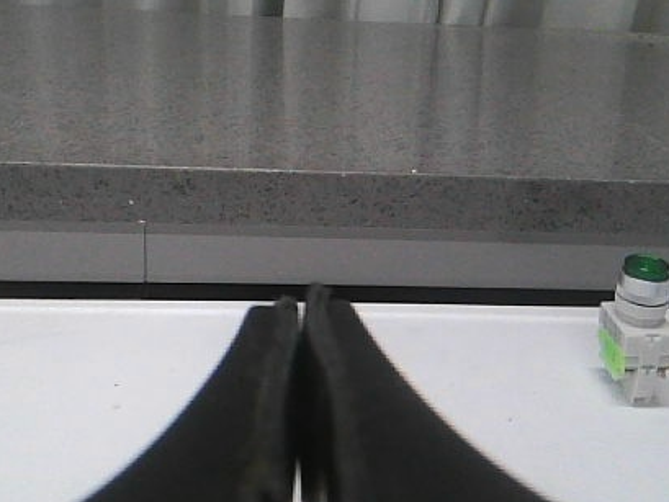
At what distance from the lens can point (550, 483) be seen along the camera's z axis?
0.409 m

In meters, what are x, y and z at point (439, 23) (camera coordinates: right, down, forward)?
(0.148, -0.319, 1.110)

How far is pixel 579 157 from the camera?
1.870ft

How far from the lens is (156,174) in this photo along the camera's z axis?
1.633 feet

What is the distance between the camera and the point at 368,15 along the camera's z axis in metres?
1.096

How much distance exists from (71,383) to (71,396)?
12 mm

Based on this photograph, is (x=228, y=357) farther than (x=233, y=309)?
No

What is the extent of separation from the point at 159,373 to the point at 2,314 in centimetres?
12.3

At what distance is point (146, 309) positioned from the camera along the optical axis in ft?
1.732

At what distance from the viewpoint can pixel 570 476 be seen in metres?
0.414

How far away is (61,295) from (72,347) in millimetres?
71

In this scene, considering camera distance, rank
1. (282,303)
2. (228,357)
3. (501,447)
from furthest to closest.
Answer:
(501,447) > (282,303) > (228,357)

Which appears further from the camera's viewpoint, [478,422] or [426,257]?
[426,257]

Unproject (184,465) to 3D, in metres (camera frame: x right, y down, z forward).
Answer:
(-0.014, 0.020, 0.077)

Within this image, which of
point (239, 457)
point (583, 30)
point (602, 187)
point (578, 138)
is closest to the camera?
point (239, 457)

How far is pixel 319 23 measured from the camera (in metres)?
1.050

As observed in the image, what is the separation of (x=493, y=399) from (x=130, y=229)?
0.814 ft

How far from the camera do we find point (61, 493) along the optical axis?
0.378 metres

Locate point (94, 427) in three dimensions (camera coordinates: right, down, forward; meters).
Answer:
(-0.123, 0.090, 0.419)

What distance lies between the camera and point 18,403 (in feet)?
1.419

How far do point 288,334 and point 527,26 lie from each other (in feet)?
3.735

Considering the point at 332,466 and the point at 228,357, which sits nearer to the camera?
the point at 332,466

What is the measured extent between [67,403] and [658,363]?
321mm
